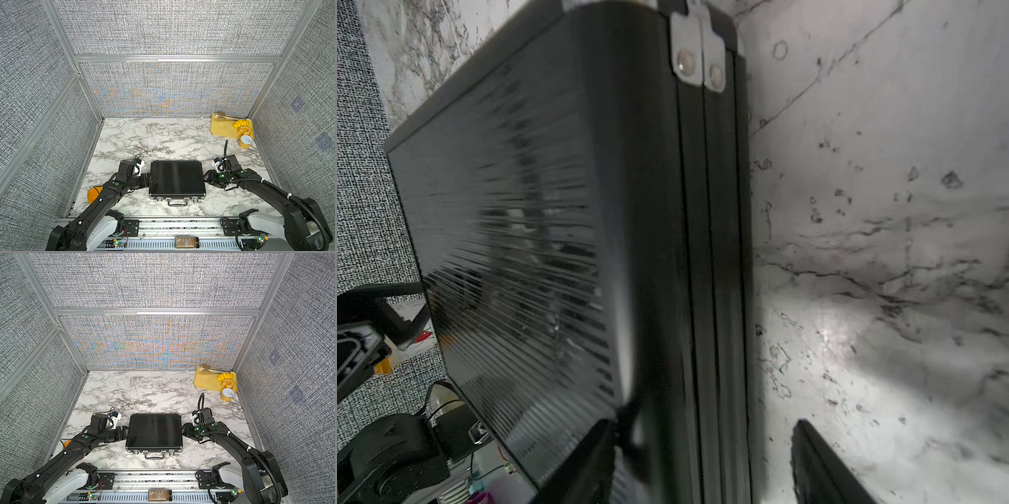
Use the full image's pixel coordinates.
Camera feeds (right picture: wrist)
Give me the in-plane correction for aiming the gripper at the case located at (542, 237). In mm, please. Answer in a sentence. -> You point straight at the case located at (542, 237) after moving 57 mm left and 50 mm up.
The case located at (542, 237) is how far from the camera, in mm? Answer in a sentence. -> The scene depth at the case located at (542, 237) is 106 mm.
